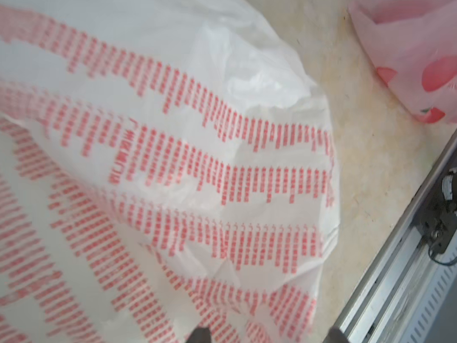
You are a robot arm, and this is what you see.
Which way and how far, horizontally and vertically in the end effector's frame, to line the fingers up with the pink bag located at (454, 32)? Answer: Right: 0.220 m; up: 0.075 m
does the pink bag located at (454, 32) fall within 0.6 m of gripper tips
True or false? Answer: True
